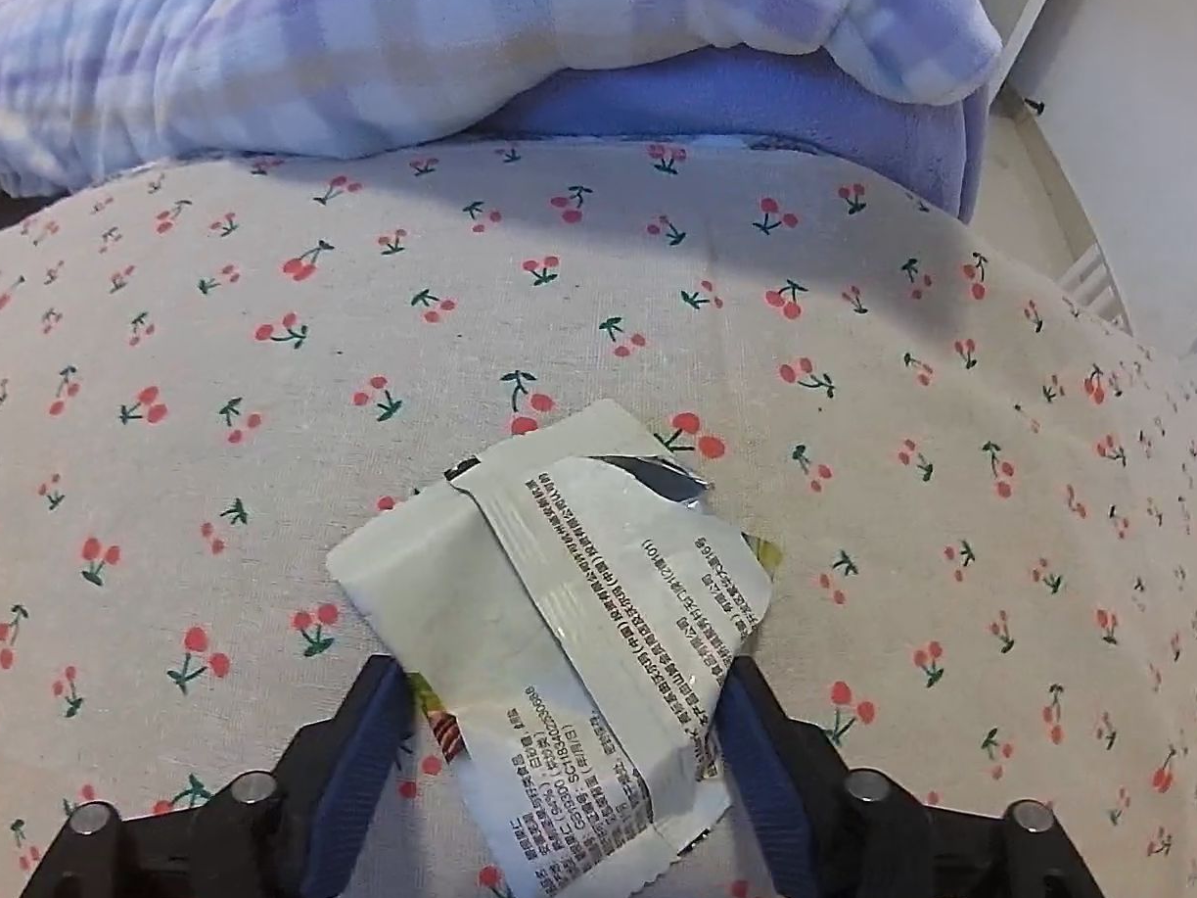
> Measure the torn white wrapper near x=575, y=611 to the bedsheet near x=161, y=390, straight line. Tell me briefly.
My estimate is 133 mm.
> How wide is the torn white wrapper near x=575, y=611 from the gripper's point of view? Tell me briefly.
71 mm, roughly.
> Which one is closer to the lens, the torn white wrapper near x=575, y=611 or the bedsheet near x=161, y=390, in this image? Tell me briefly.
The torn white wrapper.
